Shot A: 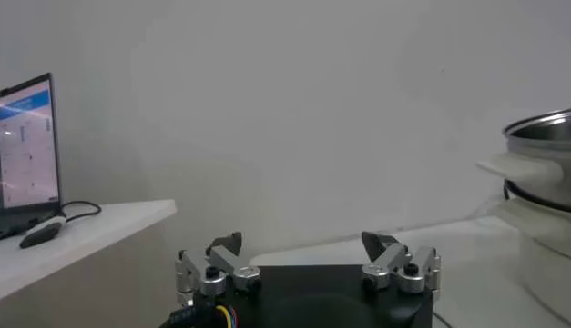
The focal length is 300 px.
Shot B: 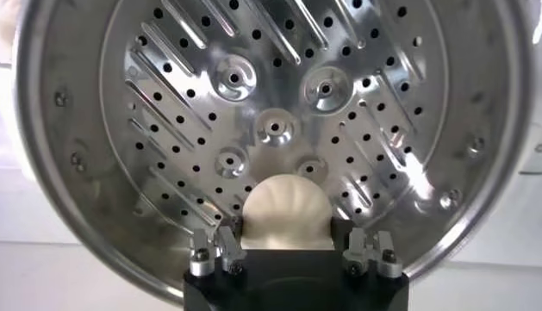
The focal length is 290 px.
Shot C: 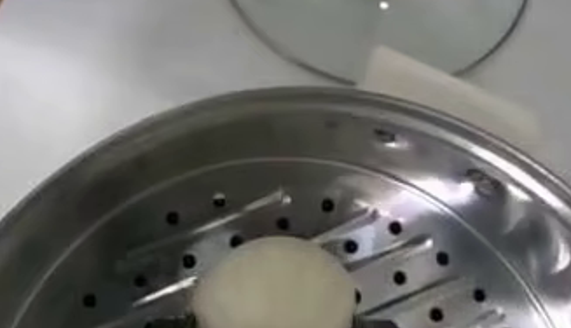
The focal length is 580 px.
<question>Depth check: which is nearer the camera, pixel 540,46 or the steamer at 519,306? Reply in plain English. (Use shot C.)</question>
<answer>The steamer at 519,306, it seems.</answer>
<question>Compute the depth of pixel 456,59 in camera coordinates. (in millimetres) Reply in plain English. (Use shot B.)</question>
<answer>The depth is 203 millimetres.</answer>
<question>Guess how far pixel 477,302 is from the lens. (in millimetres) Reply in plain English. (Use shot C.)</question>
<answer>It's 282 millimetres away.</answer>
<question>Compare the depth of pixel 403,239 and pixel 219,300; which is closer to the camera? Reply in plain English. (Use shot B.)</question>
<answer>Pixel 219,300 is in front.</answer>
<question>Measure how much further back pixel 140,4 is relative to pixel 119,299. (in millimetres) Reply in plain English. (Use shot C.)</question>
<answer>Just about 209 millimetres.</answer>
